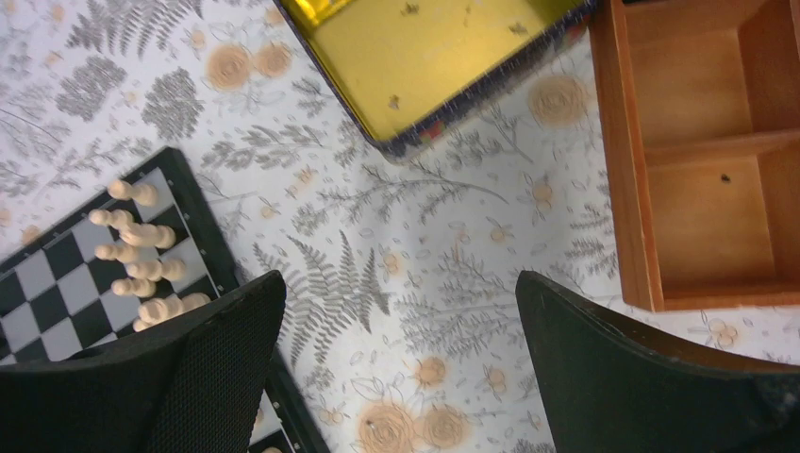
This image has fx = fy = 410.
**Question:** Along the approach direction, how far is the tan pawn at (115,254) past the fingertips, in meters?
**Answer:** 0.100 meters along the approach axis.

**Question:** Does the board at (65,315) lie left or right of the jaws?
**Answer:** Left.

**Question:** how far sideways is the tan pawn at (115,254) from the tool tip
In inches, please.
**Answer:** It's 8.5 inches to the left.

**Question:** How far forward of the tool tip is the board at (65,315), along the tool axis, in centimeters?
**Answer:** 7.7 centimeters.

